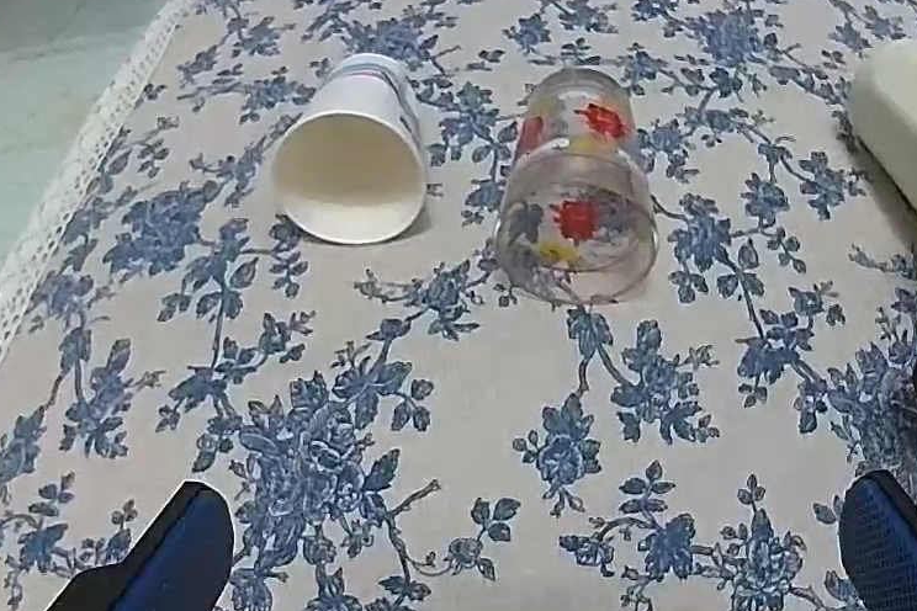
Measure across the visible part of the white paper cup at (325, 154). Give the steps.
Actual span ~ 6.8 cm
Edge pixels: (272, 164), (421, 139)
Span in pixels = sqrt((421 - 272)**2 + (164 - 139)**2) = 151 px
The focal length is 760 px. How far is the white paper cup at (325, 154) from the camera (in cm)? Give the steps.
Distance from the camera = focal length * actual span / span in pixels = 760 * 6.8 / 151 = 34.2 cm
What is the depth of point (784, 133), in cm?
41.4
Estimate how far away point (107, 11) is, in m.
0.555
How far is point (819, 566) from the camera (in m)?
0.241
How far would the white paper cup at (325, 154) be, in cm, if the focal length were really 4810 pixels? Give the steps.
Distance from the camera = focal length * actual span / span in pixels = 4810 * 6.8 / 151 = 216.6 cm
